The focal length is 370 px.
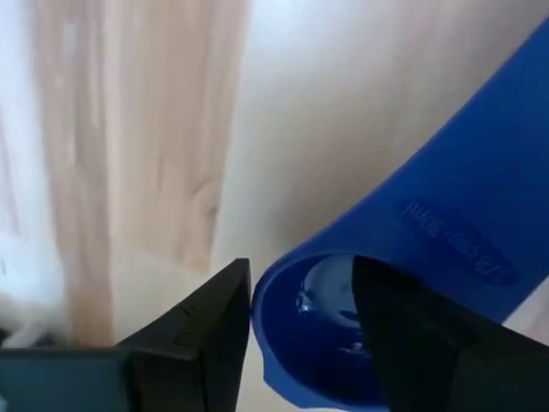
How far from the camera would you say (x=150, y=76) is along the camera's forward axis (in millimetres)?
107

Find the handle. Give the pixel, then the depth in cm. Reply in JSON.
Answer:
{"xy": [503, 161], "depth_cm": 7.5}

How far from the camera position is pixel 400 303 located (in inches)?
3.00

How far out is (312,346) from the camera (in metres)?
0.112

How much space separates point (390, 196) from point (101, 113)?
9.4 cm

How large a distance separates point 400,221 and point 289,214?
3.6 cm

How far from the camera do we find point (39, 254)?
0.529 ft

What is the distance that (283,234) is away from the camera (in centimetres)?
11.5

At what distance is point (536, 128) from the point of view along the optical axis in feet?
0.237

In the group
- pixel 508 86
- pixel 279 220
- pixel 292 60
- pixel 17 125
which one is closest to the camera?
pixel 508 86

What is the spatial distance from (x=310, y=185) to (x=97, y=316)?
12.2cm

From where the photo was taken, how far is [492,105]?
73 mm

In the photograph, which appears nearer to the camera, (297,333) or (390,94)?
(390,94)

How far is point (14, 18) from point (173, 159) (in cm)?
6.7

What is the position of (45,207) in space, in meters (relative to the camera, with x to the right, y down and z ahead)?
(-0.093, 0.001, 0.147)

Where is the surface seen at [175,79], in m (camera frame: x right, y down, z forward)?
(-0.028, -0.036, 0.105)

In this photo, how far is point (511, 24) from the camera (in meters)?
0.076

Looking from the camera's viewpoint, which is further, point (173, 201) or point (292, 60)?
point (173, 201)

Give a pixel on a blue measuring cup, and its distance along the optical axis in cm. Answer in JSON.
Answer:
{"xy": [447, 195], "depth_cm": 8.0}
